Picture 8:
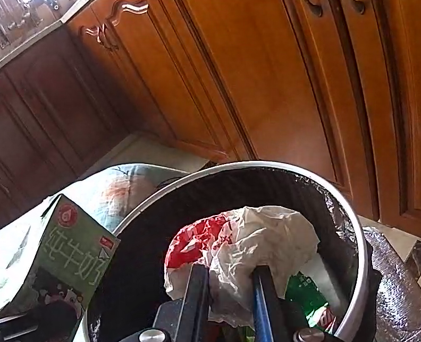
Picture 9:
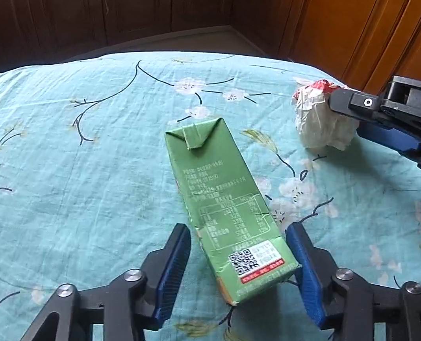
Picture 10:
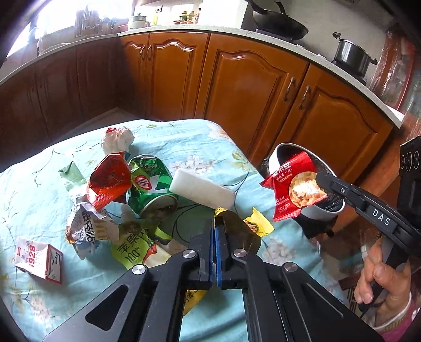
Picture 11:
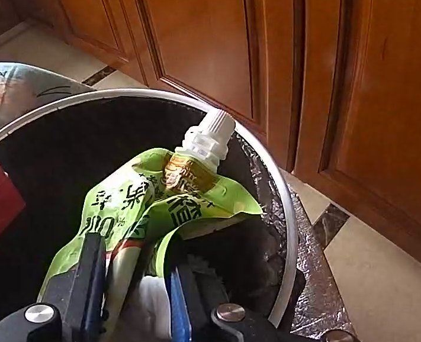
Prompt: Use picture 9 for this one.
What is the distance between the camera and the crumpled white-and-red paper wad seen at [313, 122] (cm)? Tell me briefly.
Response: 15.5 centimeters, roughly.

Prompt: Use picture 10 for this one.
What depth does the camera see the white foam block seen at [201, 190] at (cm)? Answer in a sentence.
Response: It's roughly 18.9 centimeters from the lens.

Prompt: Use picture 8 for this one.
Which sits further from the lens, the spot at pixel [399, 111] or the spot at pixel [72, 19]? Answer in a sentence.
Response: It would be the spot at pixel [72, 19].

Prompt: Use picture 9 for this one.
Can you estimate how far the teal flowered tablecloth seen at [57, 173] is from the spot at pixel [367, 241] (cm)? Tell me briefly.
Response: Best guess: 22.3 centimeters.

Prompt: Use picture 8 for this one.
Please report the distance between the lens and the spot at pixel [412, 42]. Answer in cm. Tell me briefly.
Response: Depth: 36.3 centimeters.

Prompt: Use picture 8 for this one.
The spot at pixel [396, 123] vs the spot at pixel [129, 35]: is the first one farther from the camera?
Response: No.

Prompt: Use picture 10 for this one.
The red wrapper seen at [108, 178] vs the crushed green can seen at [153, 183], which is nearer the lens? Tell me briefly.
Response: Should be the red wrapper.

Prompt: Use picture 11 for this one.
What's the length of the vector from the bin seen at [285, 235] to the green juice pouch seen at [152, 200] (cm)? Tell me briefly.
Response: Best guess: 6.8 centimeters.

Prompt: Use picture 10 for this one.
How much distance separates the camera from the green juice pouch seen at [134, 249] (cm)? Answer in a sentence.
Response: I'd say 14.6 centimeters.

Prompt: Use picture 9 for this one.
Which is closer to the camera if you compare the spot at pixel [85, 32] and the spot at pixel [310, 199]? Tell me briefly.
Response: The spot at pixel [310, 199], I think.

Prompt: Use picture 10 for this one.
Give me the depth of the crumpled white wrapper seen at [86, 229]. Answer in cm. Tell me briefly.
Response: Looks like 12.0 centimeters.

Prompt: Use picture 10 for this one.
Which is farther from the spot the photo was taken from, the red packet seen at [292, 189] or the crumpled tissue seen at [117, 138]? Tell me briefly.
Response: The crumpled tissue.

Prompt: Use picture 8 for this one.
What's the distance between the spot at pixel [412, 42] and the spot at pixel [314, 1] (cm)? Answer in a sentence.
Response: I'd say 15.7 centimeters.

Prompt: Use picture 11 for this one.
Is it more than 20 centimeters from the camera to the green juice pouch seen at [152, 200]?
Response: No.

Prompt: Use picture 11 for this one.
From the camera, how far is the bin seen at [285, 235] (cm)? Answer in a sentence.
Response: The camera is 16.2 centimeters from the bin seen at [285, 235].

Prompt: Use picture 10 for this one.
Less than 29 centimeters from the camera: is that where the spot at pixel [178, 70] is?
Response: No.

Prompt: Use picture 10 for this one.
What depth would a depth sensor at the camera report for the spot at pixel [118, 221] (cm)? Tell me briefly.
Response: Estimated at 18.3 centimeters.

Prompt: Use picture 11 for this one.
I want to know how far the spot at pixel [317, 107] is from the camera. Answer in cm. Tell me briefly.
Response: 56.6 centimeters or so.

